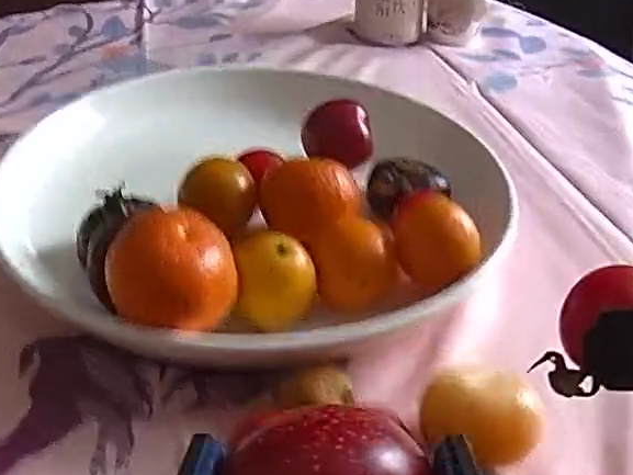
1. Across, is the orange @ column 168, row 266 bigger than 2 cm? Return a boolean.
True
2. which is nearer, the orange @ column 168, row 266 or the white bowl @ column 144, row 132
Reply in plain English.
Depth-wise, of the orange @ column 168, row 266 and the white bowl @ column 144, row 132, the nearer is the orange.
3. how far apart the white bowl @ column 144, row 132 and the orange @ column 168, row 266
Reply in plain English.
The vector from the white bowl @ column 144, row 132 to the orange @ column 168, row 266 has a length of 19.1 cm.
